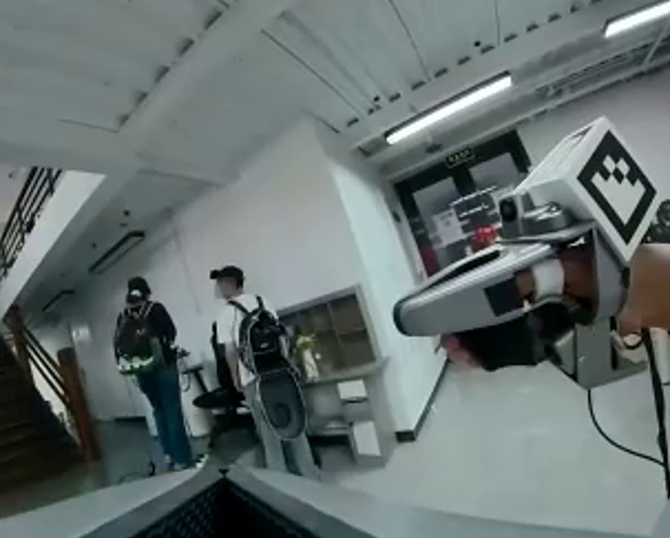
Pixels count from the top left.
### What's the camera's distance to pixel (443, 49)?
Maybe 2.699 m.

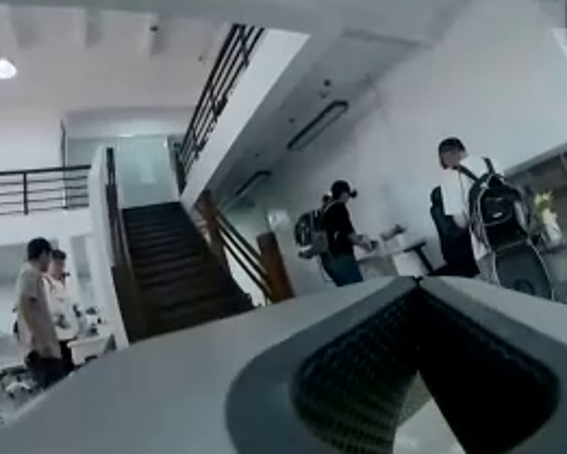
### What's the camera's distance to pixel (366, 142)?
Maybe 3.524 m.

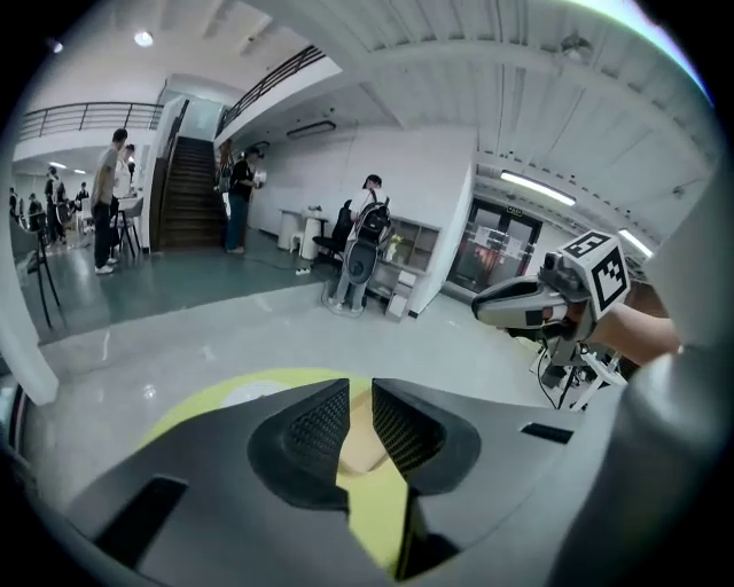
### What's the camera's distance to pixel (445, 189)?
Maybe 1.878 m.

